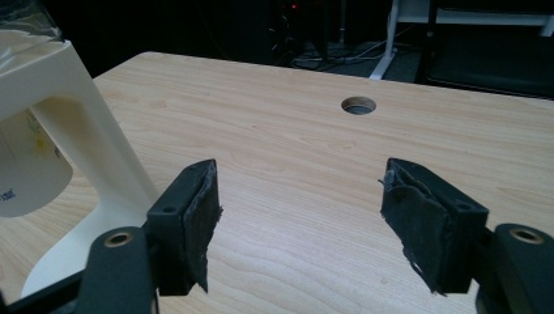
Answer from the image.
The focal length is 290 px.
From where this photo was taken, how far away is the point at [82, 130] (cm)? Just the number.
20.2
Say the depth of the point at [339, 51]. Use cm. Just the number.
199.7
Give the depth of the point at [278, 136] relative to the camera. Use cm. Just the number.
38.4
Please give distance of the point at [485, 164] from the point at [208, 141]. Use cm. Just the number.
33.4
Report the depth value at the point at [156, 127]. Use cm. Just the number.
43.4
Find the difference in distance from the camera, the point at [208, 141] versus the point at [485, 164]. Use cm. Just the number.
8.3
Tell me the distance between the camera and the point at [376, 253]. Use cm. Just the number.
24.7
